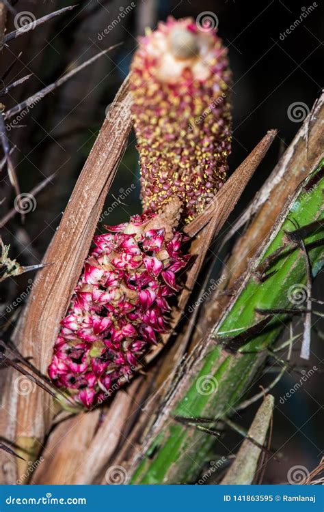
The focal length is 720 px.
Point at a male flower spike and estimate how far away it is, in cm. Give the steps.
Pixel: (181, 115)
Opposite edges: (181, 20), (186, 221)
Span in the image = sqrt((186 - 181)^2 + (221 - 20)^2) = 201 px
Real span: about 6.7 cm
Distance = focal length * real span / span in the image = 720 * 6.7 / 201 = 24.0 cm
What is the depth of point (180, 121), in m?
0.240
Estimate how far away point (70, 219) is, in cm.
28.4
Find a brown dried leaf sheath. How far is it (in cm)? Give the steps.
Pixel: (150, 384)
Opposite edges: (74, 482), (273, 130)
Span in the image = sqrt((273 - 74)^2 + (482 - 130)^2) = 404 px
Real span: about 17.9 cm
Distance = focal length * real span / span in the image = 720 * 17.9 / 404 = 31.9 cm
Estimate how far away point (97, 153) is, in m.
0.274
